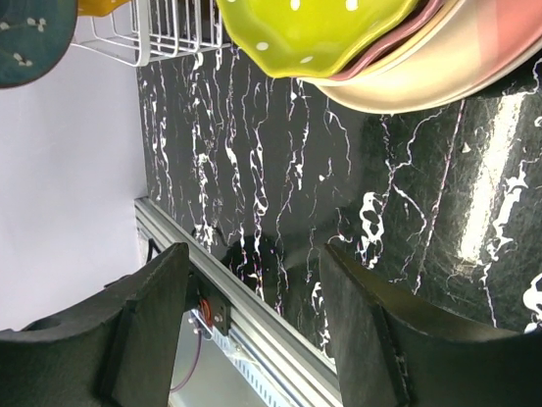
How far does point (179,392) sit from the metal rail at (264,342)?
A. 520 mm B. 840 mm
A. 520 mm
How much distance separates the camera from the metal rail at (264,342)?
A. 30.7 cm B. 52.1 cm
B. 52.1 cm
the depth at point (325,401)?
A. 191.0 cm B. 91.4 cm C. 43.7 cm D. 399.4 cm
C. 43.7 cm
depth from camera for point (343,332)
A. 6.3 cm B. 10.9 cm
B. 10.9 cm
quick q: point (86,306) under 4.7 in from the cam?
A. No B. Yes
B. Yes
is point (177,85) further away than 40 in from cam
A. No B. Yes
A. No
